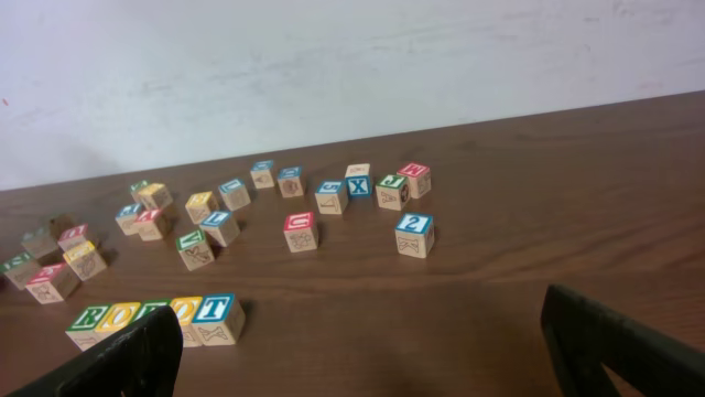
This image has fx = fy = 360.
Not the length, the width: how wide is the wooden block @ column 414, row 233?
I'd put it at 3.6cm.

